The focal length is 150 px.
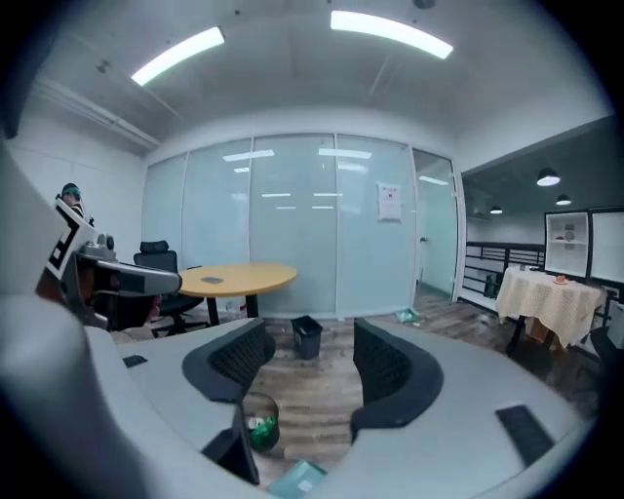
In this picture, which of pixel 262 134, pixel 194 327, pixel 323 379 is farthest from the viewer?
pixel 262 134

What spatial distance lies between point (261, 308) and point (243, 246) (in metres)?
0.82

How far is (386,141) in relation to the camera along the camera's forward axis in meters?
1.62

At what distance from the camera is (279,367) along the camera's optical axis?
960 mm

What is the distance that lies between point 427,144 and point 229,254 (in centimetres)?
324.6

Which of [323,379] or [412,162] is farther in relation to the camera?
[412,162]

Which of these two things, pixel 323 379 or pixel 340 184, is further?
pixel 340 184

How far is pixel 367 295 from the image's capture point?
1.74 metres

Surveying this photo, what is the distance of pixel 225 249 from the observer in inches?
67.49

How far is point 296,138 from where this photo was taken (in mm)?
1634

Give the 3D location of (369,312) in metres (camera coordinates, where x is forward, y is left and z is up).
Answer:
(1.747, -0.783, -0.844)

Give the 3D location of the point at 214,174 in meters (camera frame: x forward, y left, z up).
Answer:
(1.657, 1.242, 0.964)

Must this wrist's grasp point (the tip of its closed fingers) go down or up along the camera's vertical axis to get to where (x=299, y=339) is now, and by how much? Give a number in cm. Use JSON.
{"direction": "down", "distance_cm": 71.0}

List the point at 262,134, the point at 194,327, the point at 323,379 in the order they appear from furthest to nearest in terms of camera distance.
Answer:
the point at 262,134
the point at 194,327
the point at 323,379

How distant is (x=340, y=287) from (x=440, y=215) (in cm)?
184.0

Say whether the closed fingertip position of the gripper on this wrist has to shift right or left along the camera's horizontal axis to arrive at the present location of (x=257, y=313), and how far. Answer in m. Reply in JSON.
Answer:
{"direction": "left", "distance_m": 0.368}

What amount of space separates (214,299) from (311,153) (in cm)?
187.8

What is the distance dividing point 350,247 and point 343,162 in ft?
3.44

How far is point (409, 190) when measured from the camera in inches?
65.51

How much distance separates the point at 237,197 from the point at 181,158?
4.269 feet

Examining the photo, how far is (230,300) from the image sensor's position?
62.90 inches

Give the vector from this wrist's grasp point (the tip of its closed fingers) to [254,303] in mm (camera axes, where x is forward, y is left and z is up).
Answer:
(870, 373, -346)

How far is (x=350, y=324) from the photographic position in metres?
1.58

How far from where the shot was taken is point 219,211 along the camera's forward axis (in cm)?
168.3

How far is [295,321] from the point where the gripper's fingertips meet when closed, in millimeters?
1295

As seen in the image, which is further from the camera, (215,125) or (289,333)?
(215,125)

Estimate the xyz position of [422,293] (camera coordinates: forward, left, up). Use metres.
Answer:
(2.141, -1.989, -0.812)
